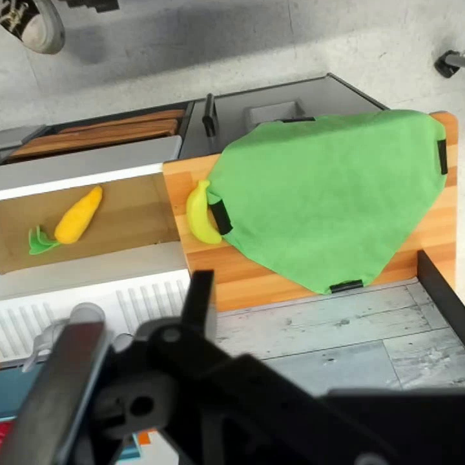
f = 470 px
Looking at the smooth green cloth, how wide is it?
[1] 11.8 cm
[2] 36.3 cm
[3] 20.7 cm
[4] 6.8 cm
2
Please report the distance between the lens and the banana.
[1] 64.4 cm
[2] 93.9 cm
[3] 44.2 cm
1
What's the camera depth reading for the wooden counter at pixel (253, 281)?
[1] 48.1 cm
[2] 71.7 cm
2
